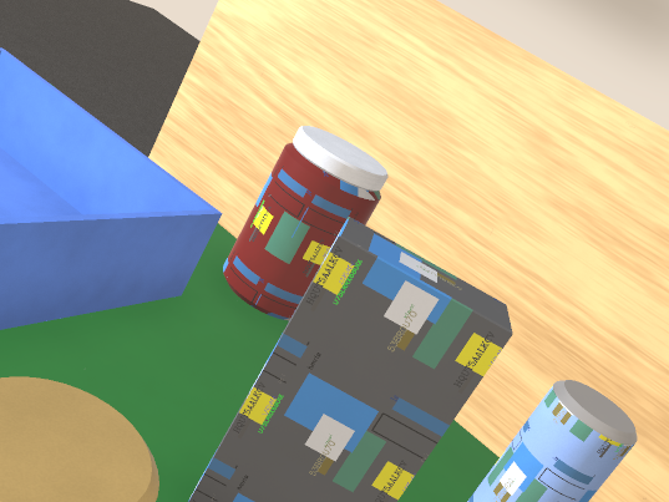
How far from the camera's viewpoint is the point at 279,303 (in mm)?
657

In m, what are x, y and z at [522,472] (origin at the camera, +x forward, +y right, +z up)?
(0.444, 0.105, -0.124)

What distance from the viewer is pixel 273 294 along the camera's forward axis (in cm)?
65.3

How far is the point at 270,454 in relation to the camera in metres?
0.384

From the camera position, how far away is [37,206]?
62.4 cm

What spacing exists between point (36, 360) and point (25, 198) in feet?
0.690

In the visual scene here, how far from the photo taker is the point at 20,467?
206mm

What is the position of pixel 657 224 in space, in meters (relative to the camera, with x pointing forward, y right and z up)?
(0.785, 0.312, 0.025)

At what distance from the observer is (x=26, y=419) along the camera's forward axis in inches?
8.79

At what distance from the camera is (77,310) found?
1.698 feet

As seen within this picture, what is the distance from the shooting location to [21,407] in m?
0.226
